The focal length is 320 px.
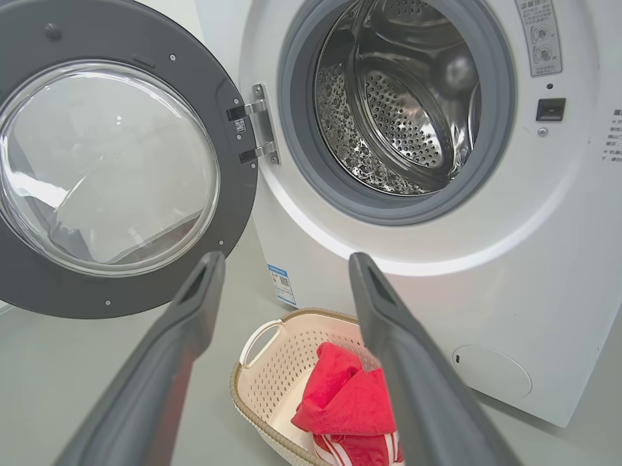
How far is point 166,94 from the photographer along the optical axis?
1.359 ft

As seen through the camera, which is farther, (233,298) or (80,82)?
(233,298)

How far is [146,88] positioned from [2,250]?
0.889 feet

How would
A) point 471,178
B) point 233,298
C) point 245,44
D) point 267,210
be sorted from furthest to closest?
point 233,298
point 267,210
point 245,44
point 471,178

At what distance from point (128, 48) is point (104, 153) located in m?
0.132

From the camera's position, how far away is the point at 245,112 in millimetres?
512

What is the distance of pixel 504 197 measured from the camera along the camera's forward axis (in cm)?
38.4

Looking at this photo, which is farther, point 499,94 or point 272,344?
point 272,344

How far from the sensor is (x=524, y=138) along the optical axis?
1.145 ft

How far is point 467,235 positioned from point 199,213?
37.6 cm

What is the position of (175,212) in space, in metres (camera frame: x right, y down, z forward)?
(-0.202, -0.031, 0.457)

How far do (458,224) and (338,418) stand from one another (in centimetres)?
29.3

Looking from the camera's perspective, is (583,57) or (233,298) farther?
(233,298)

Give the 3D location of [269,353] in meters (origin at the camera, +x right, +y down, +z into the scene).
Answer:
(-0.071, 0.208, 0.527)

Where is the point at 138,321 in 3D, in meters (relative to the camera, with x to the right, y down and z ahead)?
(-0.486, 0.251, 0.832)

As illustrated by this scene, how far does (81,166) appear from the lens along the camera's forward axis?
36.9 cm

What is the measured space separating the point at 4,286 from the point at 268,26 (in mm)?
500

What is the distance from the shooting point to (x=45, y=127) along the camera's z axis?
341 millimetres

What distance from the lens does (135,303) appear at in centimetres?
45.3

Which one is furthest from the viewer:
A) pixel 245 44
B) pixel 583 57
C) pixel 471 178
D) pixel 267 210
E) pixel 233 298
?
pixel 233 298

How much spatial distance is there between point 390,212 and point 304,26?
0.275m

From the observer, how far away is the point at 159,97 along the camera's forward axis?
40.9 cm

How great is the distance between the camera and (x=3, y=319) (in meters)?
0.945
